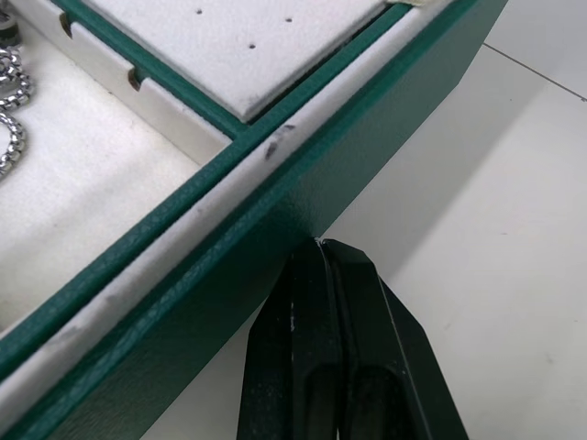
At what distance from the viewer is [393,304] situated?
0.230ft

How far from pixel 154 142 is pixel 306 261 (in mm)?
70

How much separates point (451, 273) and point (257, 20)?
87 millimetres

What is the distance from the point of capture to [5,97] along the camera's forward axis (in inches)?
4.73

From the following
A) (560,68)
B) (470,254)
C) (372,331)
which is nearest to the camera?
(372,331)

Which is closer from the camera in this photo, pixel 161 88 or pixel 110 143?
pixel 161 88

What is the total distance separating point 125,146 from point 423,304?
10.5cm

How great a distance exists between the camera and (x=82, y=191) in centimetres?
10.9

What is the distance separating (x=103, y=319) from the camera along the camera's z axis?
0.053 m

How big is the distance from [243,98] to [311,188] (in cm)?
2.3

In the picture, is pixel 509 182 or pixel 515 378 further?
pixel 509 182

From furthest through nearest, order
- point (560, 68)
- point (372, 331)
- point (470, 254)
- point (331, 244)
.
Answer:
point (560, 68) > point (470, 254) > point (331, 244) > point (372, 331)

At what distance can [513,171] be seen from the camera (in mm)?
123

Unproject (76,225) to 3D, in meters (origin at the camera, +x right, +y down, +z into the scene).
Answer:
(-0.065, 0.002, 0.106)

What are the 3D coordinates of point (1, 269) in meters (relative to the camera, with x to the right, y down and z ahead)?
(-0.083, 0.015, 0.100)

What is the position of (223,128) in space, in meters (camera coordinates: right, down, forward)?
(-0.014, -0.019, 0.074)

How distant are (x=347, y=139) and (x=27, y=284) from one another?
97 millimetres

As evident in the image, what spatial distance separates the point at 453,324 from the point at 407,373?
5.3 centimetres

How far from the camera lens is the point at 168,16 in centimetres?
8.1

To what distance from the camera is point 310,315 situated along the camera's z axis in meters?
0.063

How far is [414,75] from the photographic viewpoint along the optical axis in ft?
0.270

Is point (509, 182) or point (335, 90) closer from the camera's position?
point (335, 90)

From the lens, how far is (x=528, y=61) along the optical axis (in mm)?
148
